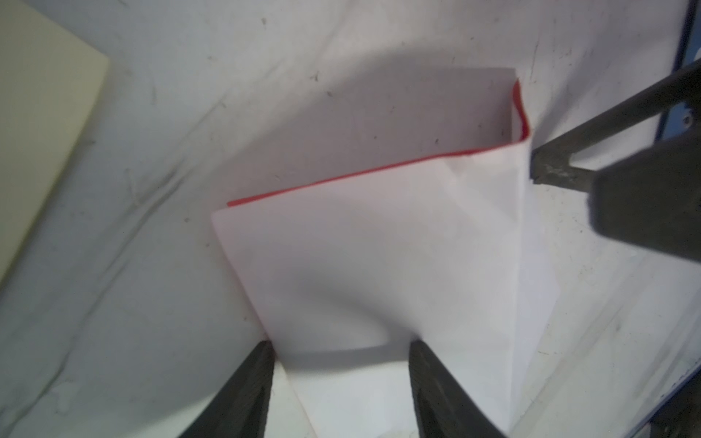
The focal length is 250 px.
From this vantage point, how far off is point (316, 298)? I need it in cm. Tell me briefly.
Around 9.9 centimetres.
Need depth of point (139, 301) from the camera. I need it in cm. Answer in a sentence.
I'd estimate 8.0 centimetres.
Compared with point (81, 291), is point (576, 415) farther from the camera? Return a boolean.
true
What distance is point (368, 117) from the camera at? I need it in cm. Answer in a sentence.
The camera is 9.2 centimetres from point (368, 117).
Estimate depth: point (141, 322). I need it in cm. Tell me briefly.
About 8.2 centimetres from the camera.
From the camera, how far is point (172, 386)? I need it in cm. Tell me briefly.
Somewhere near 8.9 centimetres.
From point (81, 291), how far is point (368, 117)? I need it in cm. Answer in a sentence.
My estimate is 10.7 centimetres.
